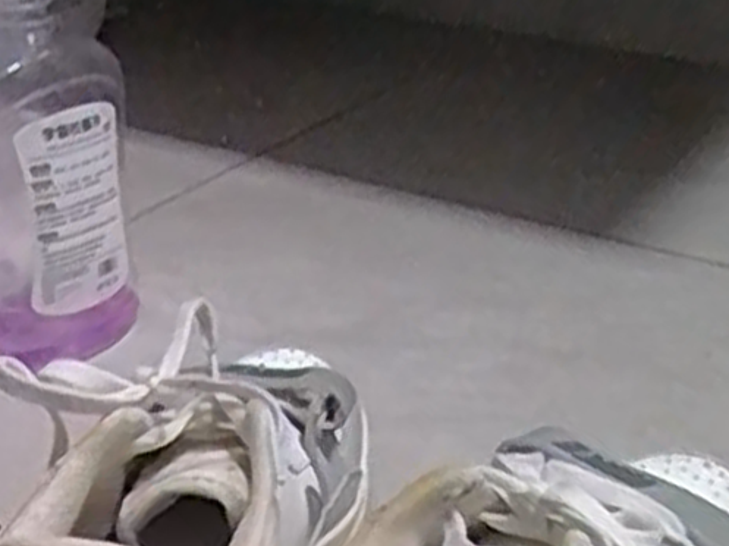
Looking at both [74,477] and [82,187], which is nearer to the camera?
[74,477]

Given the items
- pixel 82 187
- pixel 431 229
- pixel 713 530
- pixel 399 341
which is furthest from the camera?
pixel 431 229

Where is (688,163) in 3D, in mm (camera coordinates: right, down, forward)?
(250, -84, 862)

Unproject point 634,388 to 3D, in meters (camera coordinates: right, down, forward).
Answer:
(0.133, 0.057, 0.551)

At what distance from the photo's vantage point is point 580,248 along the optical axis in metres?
0.687

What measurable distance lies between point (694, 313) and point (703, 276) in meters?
0.044

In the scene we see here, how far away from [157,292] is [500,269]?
0.644ft

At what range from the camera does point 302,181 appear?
775mm

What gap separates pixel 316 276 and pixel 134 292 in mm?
106

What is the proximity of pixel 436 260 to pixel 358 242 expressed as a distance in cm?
5.3

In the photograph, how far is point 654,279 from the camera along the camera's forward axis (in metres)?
0.642

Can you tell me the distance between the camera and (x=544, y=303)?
61.7cm

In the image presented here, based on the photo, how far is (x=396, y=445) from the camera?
0.506 m

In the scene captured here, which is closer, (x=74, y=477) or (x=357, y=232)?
(x=74, y=477)

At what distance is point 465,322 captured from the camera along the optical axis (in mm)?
600

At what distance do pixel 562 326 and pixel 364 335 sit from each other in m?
0.105

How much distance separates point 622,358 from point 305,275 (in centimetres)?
18.8

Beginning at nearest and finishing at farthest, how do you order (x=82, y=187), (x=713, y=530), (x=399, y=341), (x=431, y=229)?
(x=713, y=530) → (x=82, y=187) → (x=399, y=341) → (x=431, y=229)

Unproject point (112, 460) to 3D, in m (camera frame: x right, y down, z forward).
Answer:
(-0.078, 0.058, 0.349)

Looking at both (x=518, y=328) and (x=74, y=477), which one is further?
(x=518, y=328)

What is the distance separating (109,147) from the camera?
538 millimetres

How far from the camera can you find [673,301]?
0.616m

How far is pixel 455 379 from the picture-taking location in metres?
0.551
